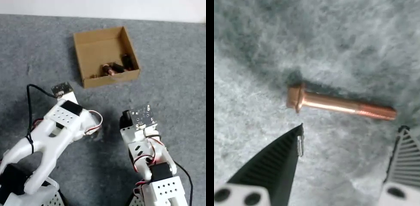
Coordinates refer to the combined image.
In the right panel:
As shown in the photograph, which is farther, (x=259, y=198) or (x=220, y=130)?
(x=220, y=130)

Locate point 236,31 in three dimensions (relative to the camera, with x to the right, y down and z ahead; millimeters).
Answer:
(-50, -44, 118)

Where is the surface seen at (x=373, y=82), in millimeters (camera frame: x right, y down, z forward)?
(38, -14, 132)

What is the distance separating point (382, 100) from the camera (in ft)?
0.450

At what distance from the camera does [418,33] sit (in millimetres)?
120

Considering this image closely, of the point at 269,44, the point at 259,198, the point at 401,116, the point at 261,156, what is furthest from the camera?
the point at 401,116

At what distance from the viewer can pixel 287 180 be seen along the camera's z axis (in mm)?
100

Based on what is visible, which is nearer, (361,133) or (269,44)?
(269,44)

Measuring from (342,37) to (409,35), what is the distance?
40 millimetres

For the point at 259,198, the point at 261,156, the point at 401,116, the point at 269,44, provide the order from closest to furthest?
1. the point at 259,198
2. the point at 261,156
3. the point at 269,44
4. the point at 401,116

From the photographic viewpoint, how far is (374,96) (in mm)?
136

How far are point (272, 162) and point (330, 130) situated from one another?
0.199 feet

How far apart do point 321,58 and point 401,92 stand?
5.9 centimetres

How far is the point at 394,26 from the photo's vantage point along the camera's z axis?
11.8cm

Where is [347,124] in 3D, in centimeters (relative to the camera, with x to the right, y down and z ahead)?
(2.2, 1.6, 14.5)

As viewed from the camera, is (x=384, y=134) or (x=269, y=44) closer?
(x=269, y=44)

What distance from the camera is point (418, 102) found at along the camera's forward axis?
0.138m

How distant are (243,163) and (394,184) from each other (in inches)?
4.87

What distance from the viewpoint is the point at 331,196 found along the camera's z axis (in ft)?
0.572

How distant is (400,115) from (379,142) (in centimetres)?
2.6

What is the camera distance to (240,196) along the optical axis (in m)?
0.070

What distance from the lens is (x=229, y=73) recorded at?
12.9 centimetres

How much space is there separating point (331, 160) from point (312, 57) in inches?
3.33
